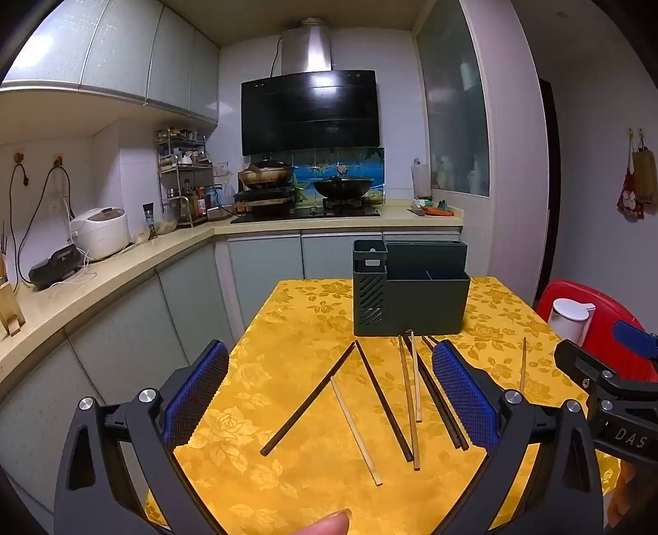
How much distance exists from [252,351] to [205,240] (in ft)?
2.752

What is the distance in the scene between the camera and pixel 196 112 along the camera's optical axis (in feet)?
3.770

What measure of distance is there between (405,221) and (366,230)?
179 millimetres

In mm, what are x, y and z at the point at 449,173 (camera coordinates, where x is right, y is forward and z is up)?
(645, 1173, 533)

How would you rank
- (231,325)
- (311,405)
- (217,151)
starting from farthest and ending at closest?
(217,151), (231,325), (311,405)

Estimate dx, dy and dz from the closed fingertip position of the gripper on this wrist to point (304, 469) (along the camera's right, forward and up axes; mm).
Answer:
(-26, 83, -176)

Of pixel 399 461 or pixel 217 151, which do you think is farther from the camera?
pixel 217 151

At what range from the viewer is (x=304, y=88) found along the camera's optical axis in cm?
122.3

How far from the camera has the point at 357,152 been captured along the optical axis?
147.8 centimetres

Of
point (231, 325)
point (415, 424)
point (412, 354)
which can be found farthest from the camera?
point (231, 325)

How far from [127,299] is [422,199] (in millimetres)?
1566

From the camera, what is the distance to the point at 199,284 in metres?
1.021

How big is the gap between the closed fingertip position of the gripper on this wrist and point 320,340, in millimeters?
332

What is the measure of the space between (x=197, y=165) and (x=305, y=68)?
90.8cm

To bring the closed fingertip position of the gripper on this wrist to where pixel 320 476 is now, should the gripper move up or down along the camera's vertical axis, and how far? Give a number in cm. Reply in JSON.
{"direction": "down", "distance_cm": 17.9}

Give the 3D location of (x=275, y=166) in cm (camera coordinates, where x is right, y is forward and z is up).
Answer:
(-27.9, 123.2, 56.3)

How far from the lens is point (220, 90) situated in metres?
1.333

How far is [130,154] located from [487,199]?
1.624 meters

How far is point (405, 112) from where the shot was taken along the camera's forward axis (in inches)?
53.47

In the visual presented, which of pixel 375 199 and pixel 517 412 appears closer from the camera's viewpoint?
pixel 517 412

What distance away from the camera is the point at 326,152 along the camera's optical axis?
4.879ft

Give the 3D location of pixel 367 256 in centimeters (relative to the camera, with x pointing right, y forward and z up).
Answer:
(6.2, 40.1, 2.7)

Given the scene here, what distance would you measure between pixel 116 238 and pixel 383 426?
1.129m

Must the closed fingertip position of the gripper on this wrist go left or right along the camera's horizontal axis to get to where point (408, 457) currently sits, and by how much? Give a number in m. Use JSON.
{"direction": "right", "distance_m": 0.088}

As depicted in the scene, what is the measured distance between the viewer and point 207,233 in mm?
1060

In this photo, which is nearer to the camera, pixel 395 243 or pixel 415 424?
pixel 415 424

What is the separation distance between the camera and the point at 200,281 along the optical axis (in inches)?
40.76
